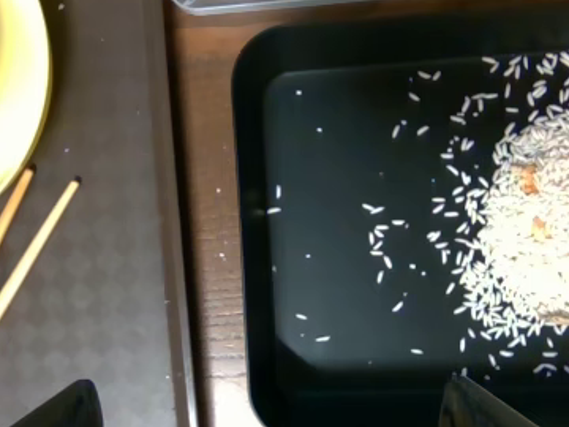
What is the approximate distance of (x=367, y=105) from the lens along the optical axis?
0.265m

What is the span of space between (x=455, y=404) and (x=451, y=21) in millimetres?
219

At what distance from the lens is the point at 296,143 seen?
26.6cm

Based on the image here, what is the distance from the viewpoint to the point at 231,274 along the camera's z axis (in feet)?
0.887

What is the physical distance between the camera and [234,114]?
24.8cm

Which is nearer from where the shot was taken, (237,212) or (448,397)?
(448,397)

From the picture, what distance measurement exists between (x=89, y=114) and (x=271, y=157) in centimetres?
10.1

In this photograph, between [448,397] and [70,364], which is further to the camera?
[70,364]

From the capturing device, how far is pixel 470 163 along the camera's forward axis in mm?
261

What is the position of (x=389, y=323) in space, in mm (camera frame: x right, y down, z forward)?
(54, 56, 263)

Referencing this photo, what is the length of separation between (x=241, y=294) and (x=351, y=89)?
0.395ft

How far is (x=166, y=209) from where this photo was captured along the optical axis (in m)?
0.269

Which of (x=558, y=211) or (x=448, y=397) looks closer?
(x=448, y=397)

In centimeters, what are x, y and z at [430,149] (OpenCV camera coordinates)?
(7.3, -3.2, 26.3)

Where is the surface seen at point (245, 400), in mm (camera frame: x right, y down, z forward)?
(-21, 100, 268)

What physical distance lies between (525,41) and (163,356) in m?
0.243

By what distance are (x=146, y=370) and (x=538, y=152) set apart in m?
0.230

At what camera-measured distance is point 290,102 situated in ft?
0.874

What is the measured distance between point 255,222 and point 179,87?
0.082 meters

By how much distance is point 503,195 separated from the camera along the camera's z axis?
0.852 ft

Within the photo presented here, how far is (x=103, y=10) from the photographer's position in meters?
0.272
